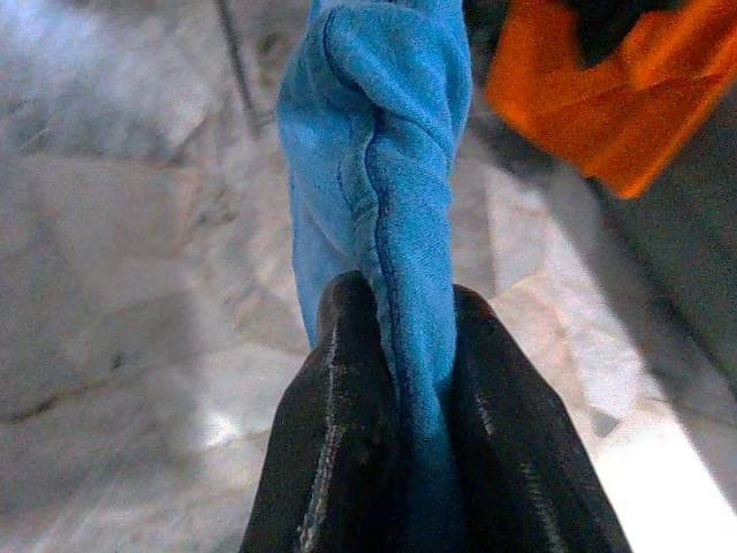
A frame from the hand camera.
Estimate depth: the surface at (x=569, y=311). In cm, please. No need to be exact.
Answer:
Around 90 centimetres.
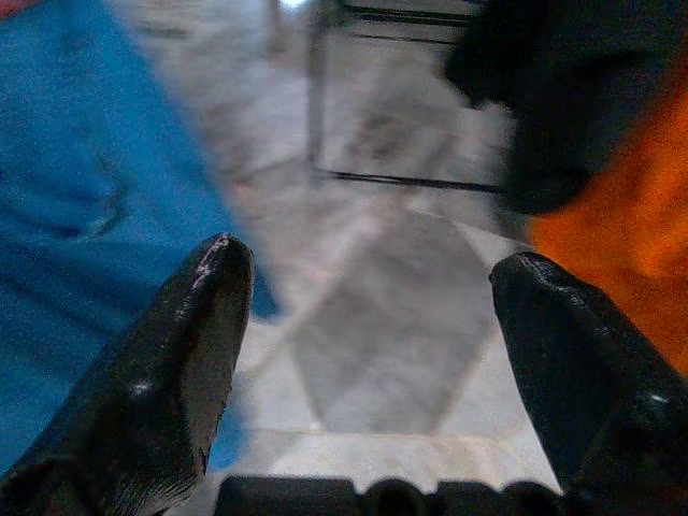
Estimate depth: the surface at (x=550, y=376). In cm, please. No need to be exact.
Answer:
Around 8 centimetres.
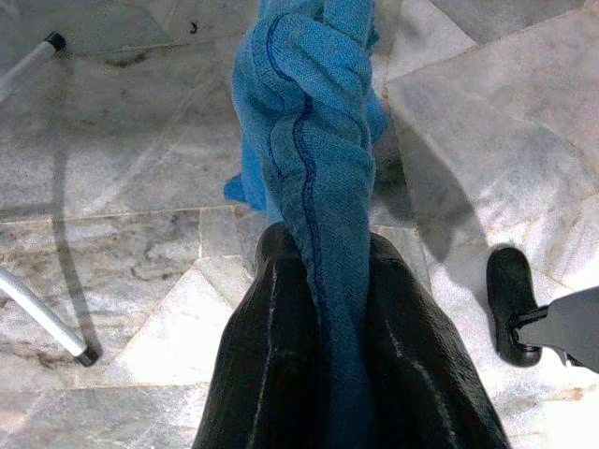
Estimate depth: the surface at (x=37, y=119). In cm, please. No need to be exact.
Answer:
Around 70 centimetres.
